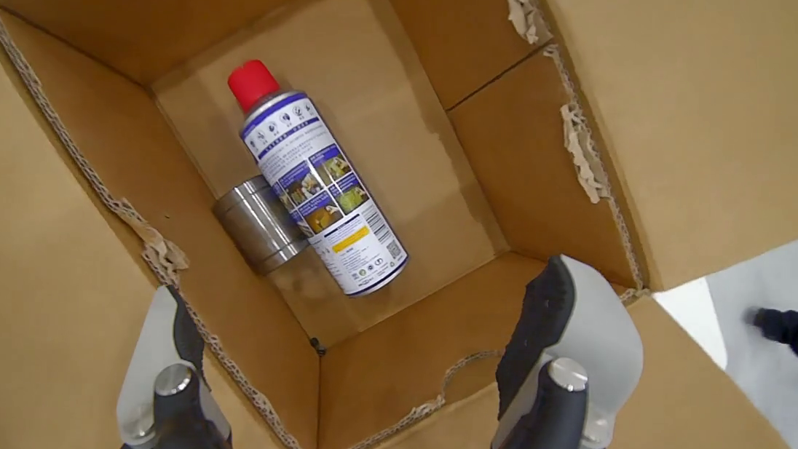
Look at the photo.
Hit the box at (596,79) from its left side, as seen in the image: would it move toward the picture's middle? no
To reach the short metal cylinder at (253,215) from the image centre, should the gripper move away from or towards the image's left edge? towards
